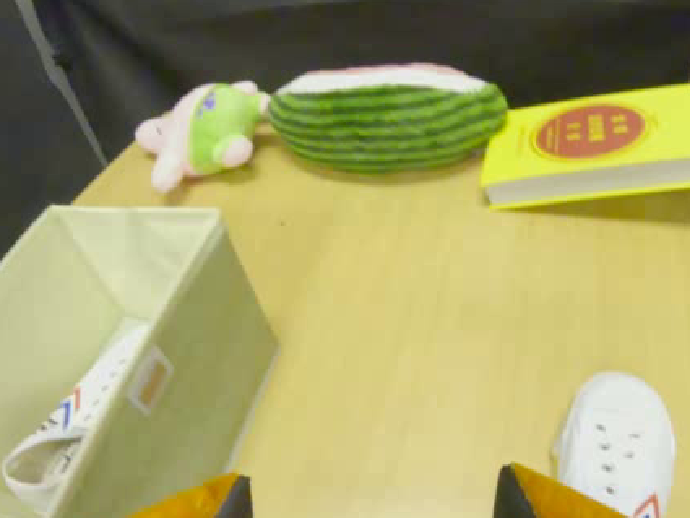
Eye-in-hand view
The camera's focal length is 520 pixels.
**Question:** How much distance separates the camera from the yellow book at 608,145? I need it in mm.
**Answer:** 503 mm

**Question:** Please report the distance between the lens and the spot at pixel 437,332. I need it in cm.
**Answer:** 46.4 cm

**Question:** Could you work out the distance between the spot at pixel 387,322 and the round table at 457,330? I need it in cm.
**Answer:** 6.6 cm

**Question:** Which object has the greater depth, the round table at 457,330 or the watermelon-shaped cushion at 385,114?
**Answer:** the watermelon-shaped cushion

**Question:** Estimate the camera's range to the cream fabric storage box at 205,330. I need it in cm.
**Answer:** 37.6 cm

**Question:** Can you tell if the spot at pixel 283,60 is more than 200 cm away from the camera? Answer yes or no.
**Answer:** no

